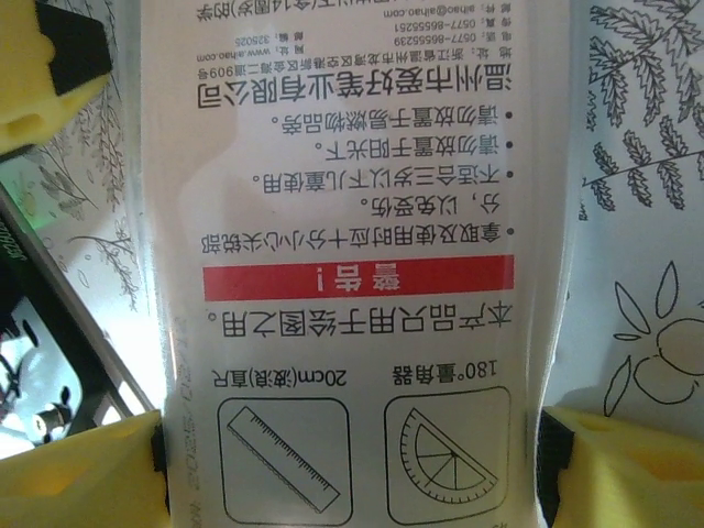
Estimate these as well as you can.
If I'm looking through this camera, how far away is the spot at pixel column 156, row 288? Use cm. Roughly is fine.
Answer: 8 cm
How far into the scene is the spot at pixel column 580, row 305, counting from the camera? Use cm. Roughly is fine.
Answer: 9 cm
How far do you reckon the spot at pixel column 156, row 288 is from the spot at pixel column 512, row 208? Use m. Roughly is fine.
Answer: 0.07 m
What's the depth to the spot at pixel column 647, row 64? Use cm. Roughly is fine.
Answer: 7 cm
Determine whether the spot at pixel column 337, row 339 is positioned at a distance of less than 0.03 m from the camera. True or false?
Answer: false
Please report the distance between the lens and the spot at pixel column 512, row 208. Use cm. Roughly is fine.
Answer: 7 cm
